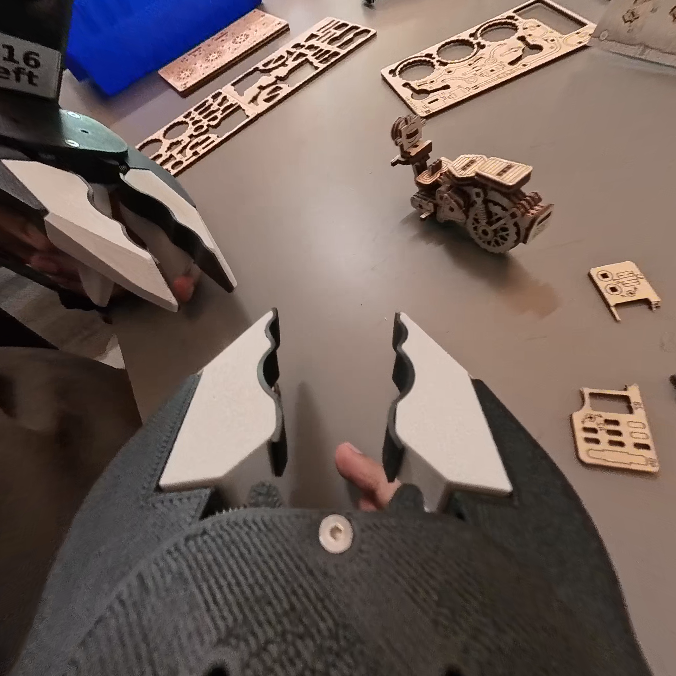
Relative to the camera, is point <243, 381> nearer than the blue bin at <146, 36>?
Yes.
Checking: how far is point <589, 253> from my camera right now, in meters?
0.166 m.
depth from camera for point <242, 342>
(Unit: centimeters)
10.6 cm.
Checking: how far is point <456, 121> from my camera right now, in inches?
9.2 in.
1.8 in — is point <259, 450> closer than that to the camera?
No.
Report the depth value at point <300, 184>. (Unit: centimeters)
24.2 cm.
